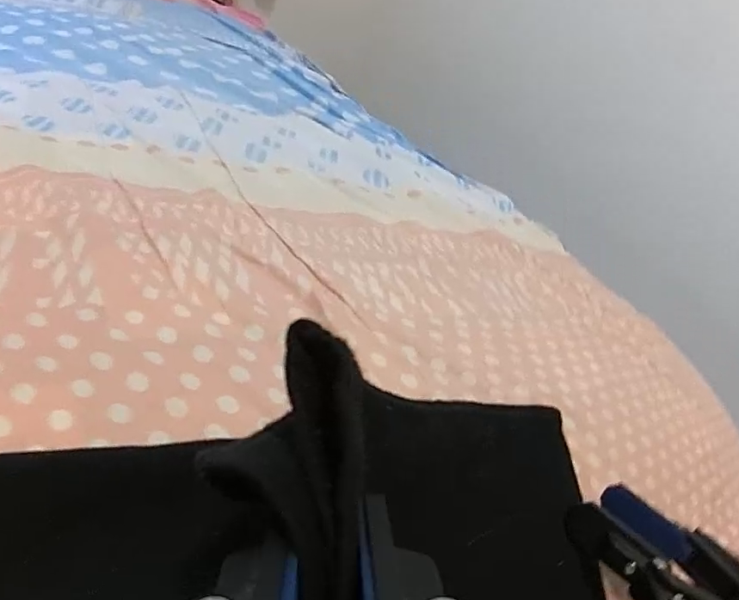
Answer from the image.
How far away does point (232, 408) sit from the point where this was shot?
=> About 21.6cm
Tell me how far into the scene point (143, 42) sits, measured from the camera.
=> About 64.6cm
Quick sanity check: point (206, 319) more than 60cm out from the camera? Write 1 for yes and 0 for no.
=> 0
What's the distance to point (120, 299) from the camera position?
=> About 24.1cm
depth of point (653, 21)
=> About 114.9cm
